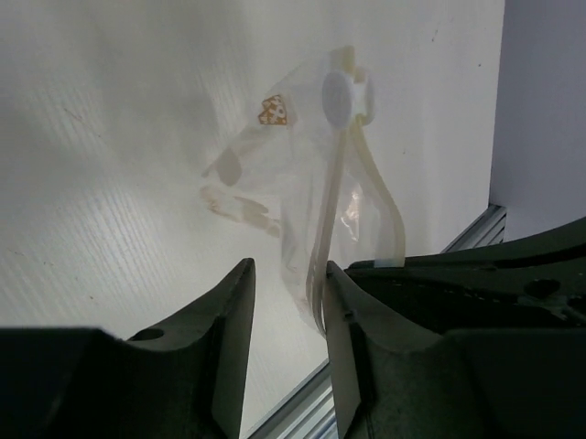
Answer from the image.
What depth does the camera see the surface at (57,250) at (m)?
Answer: 0.197 m
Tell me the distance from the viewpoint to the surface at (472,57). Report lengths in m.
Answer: 0.446 m
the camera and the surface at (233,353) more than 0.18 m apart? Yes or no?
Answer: no
